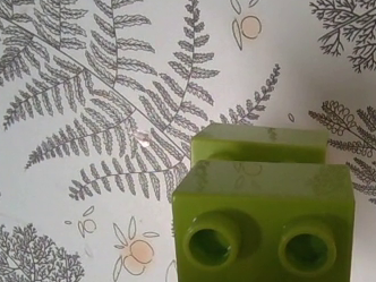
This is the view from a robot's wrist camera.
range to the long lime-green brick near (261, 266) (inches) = 3
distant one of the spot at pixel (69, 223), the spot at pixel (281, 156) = spot at pixel (69, 223)
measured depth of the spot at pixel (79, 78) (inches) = 7
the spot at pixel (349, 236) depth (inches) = 3
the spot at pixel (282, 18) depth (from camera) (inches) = 6
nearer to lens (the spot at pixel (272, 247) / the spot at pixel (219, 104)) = spot at pixel (272, 247)
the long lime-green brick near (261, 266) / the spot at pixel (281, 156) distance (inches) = 1
